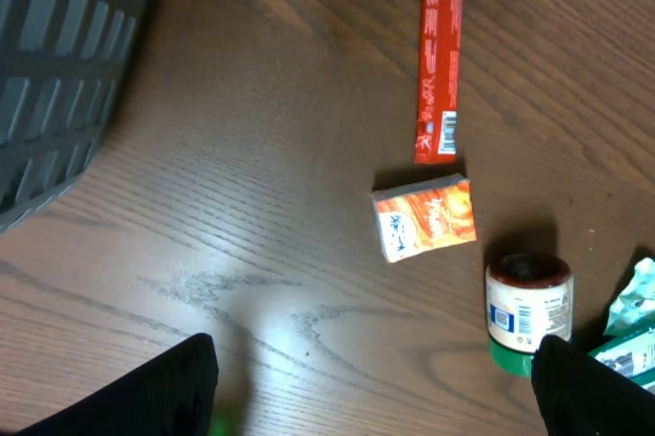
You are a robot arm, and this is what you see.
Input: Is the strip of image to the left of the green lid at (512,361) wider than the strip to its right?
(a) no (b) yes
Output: (b) yes
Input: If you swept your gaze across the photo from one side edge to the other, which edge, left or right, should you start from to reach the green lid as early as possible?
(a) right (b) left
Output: (a) right
